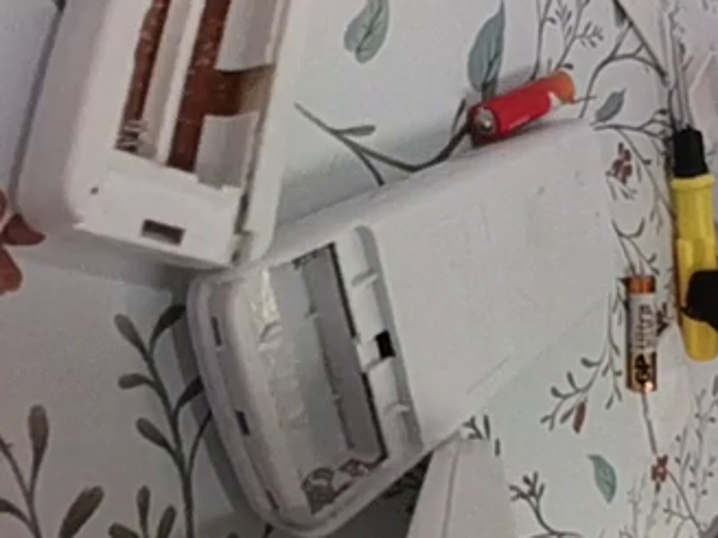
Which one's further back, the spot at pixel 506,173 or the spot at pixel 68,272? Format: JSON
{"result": "spot at pixel 506,173"}
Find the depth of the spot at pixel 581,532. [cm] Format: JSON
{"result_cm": 23.5}
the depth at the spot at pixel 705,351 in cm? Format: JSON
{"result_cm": 28.8}
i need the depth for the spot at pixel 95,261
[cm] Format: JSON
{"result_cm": 11.4}
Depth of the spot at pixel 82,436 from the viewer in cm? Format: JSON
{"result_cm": 11.2}
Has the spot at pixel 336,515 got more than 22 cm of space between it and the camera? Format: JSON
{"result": false}
